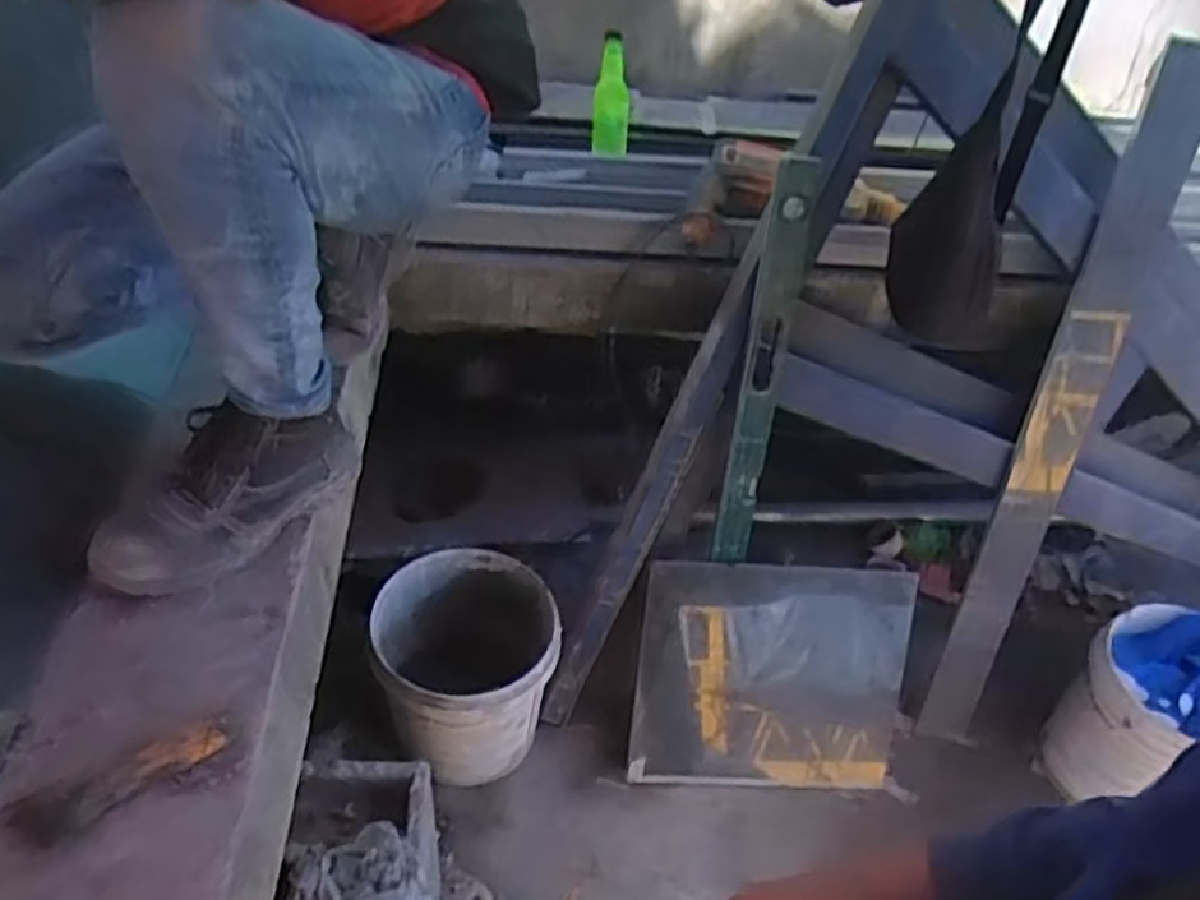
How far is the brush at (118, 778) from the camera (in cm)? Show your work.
Edges: (12, 832), (234, 734)
Actual size across the view ~ 19.5 cm
Apparent size = sqrt((234 - 12)**2 + (832 - 734)**2) = 243 px
Focal length ~ 900 px
Distance = focal length * actual size / apparent size = 900 * 19.5 / 243 = 72.2 cm
